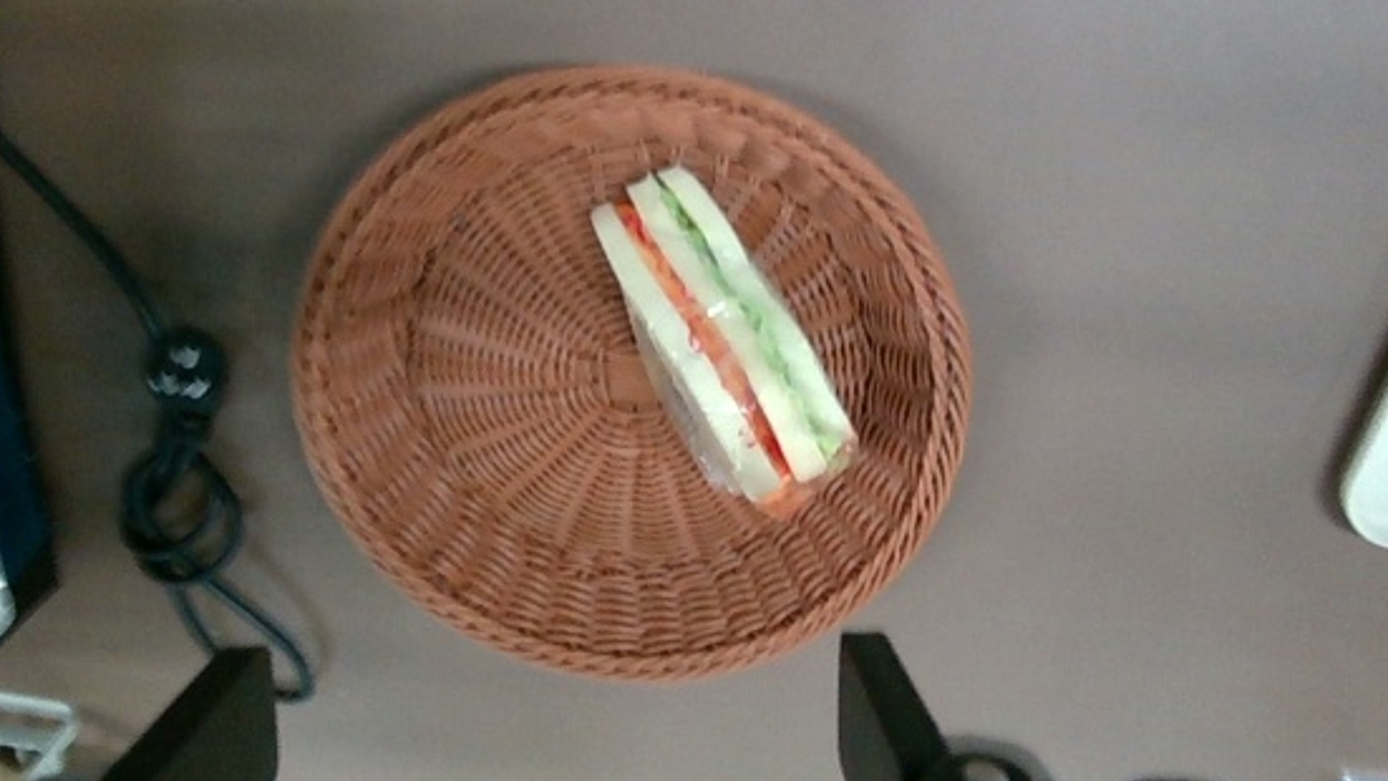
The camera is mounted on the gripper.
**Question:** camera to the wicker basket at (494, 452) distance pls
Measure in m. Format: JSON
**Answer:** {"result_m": 0.477}

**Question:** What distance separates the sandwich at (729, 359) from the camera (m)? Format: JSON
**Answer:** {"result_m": 0.368}

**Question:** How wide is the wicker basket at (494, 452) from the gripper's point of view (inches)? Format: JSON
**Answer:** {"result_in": 11.3}

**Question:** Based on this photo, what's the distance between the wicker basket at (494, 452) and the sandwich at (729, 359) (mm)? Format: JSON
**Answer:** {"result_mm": 164}

